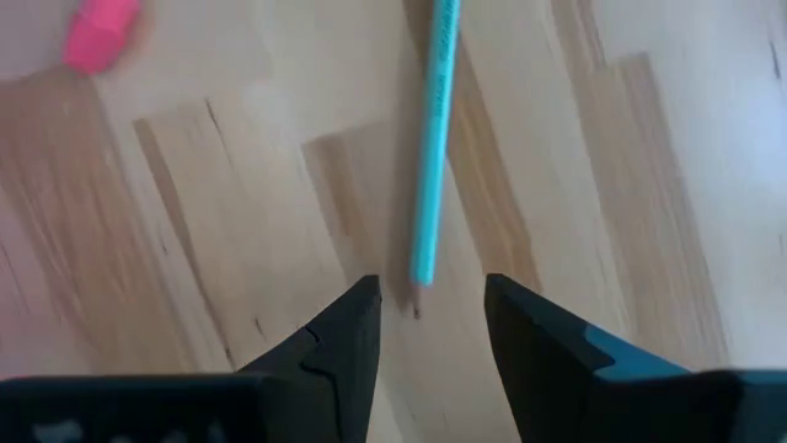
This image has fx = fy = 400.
Query: Using clock directions with 12 straight ahead, is the pink eraser nearer 9 o'clock or 3 o'clock for someone behind the camera facing the same way?
(a) 3 o'clock
(b) 9 o'clock
Result: b
Query: Trimming one side off the image so that the pink eraser stays in, which side goes, the left or right?
(a) left
(b) right
Result: b
